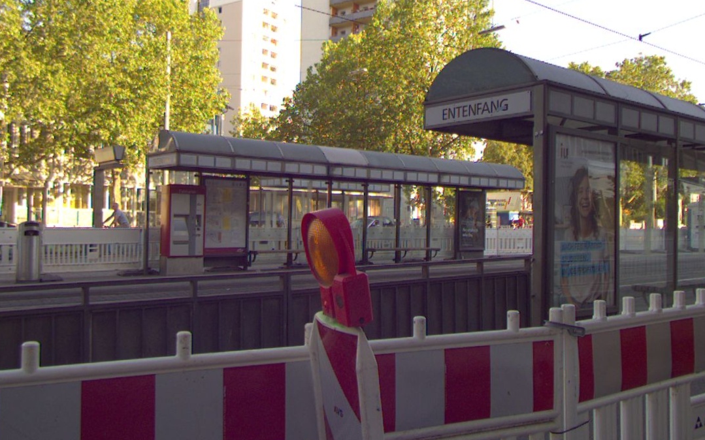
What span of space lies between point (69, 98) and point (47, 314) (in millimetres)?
30465

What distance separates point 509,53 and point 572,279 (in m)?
2.36

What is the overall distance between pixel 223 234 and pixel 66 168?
35769 mm

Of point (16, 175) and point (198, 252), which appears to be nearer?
point (198, 252)

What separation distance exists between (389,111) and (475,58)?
119 feet

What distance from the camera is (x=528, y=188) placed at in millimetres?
6525

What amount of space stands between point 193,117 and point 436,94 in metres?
33.7

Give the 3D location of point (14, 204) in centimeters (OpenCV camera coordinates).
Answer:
(-2307, -100, 4246)

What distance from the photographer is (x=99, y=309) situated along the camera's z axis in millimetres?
9490

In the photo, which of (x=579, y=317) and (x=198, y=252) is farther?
(x=198, y=252)

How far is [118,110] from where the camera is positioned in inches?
1285

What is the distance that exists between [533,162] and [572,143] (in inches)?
24.8

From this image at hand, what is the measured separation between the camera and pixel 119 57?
117ft

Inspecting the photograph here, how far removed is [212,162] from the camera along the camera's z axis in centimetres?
1352

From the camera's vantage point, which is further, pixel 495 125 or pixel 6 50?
pixel 6 50

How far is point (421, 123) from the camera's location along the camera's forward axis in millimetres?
7662

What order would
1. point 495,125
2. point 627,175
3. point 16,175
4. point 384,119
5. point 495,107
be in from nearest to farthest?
point 495,107 → point 495,125 → point 16,175 → point 384,119 → point 627,175

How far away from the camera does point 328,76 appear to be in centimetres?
5424

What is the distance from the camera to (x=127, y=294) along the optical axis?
1132cm

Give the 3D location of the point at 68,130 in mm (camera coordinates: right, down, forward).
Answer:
(-14777, -4483, 32544)

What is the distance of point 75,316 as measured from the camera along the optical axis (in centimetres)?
882

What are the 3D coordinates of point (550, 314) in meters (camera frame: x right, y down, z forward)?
(1.96, 0.90, 6.57)

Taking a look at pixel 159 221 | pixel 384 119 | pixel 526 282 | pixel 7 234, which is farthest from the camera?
pixel 384 119
